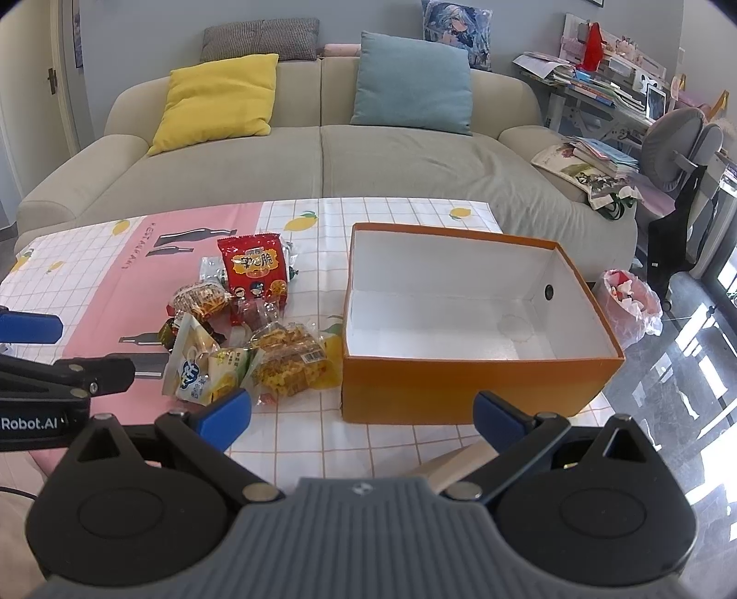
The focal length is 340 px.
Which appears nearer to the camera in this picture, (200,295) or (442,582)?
(442,582)

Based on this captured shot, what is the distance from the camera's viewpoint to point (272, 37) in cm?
102.4

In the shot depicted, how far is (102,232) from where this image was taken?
0.624 metres

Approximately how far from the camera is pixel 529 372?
29.1cm

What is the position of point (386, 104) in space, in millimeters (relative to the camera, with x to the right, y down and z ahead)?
(80, -739, 1077)

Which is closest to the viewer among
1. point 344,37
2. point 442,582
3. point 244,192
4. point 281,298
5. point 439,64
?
point 442,582

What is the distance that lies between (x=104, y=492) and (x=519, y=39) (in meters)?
1.883

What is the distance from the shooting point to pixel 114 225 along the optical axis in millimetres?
646

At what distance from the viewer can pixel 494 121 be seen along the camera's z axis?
1233 millimetres

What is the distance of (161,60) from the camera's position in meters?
1.043

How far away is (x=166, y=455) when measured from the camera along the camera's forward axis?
7.3cm

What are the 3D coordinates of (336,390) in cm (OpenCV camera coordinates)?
(-3.2, 9.0, 38.5)

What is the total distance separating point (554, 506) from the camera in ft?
0.159

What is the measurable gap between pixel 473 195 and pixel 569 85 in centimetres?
89.6

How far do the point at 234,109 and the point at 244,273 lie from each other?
0.854m

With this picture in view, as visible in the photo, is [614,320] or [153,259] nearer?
[153,259]

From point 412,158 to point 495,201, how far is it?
259mm

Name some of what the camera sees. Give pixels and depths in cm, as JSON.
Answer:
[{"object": "big rounded beige fabric sofa", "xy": [323, 157], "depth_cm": 92.0}, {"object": "pink-bagged bin", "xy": [631, 300], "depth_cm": 82.0}, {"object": "rectangular orange cardboard box", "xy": [461, 387], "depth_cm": 30.5}, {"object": "yellow cushion", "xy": [217, 102], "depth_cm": 95.5}]
